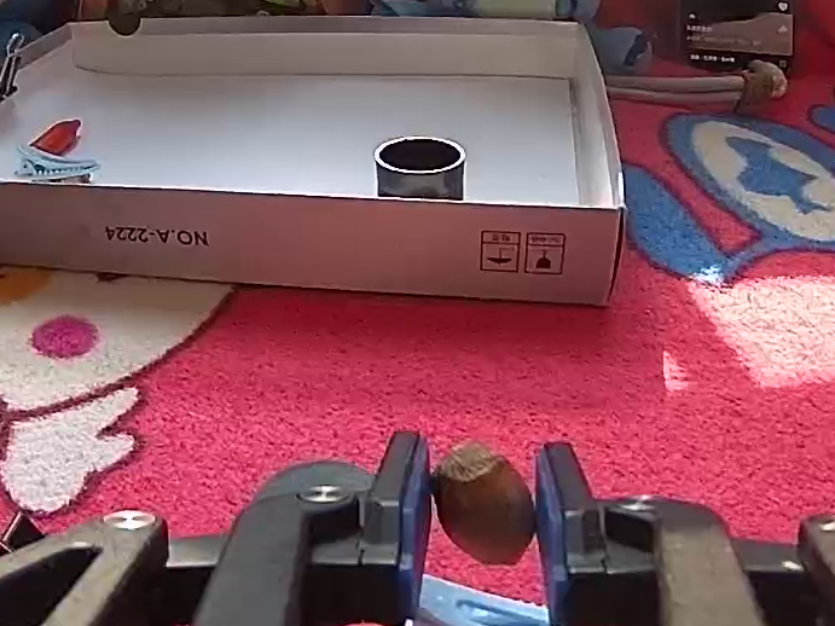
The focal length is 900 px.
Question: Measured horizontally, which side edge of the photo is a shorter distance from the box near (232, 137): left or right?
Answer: Left

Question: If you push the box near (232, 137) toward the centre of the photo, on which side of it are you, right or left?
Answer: Left

